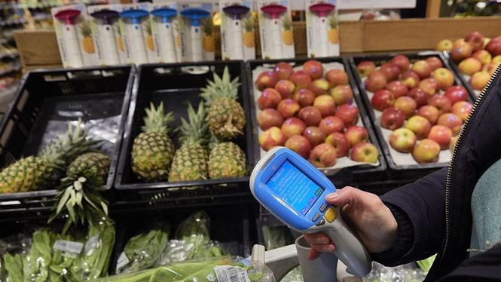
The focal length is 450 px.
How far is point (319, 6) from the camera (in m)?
1.698
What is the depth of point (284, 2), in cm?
167.4
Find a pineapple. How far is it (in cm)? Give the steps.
Location: (154, 146)
Edge pixels: (148, 181), (160, 102)
Apparent span = √((160 − 148)² + (181 − 102)²) = 80 px
Physical span ≈ 25.0 cm
Distance = focal length × physical span ÷ apparent span = 450 × 25.0 ÷ 80 = 140.6 cm
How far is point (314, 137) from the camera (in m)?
1.476
